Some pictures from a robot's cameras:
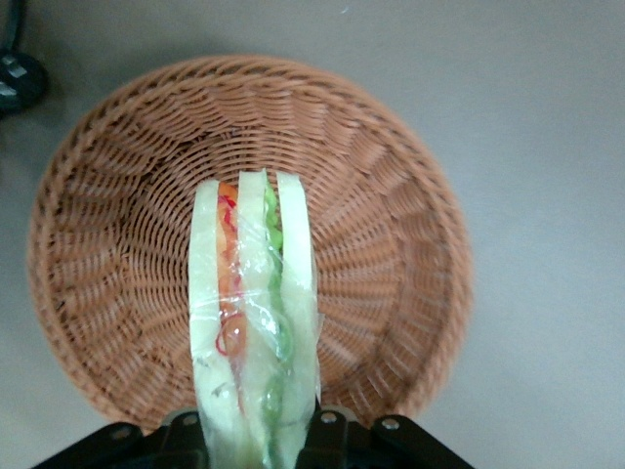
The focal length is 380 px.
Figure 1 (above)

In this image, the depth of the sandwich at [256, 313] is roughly 5.0 inches.
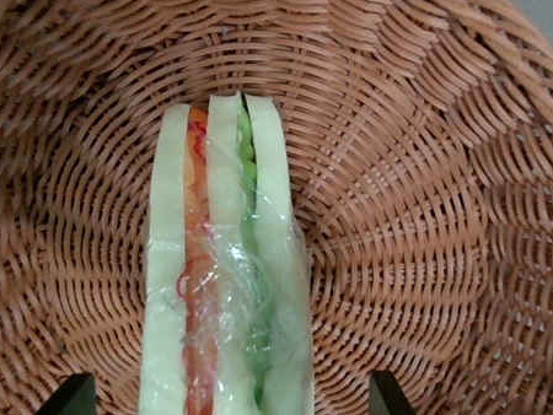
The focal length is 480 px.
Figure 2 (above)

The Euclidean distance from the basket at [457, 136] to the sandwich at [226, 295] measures 4.7 inches.
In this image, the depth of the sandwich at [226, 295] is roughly 5.7 inches.
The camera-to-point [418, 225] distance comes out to 8.3 inches.
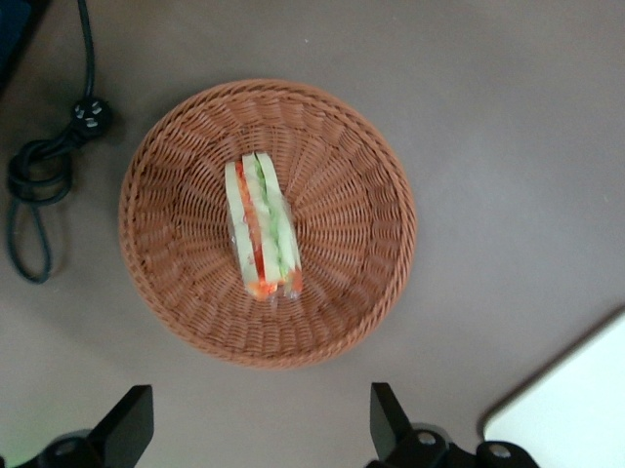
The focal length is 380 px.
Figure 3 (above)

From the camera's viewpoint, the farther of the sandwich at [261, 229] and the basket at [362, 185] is the basket.
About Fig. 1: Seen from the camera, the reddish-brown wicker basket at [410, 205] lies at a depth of 9.9 inches.
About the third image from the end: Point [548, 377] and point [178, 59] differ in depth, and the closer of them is point [178, 59].
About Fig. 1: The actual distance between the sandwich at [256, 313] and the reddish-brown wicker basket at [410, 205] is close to 6.1 inches.
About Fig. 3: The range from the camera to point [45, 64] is 15.2 inches.
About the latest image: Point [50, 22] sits 14.8 inches from the camera.
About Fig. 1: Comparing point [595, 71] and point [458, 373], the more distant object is point [458, 373].
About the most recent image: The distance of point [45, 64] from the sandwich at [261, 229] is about 11.5 inches.
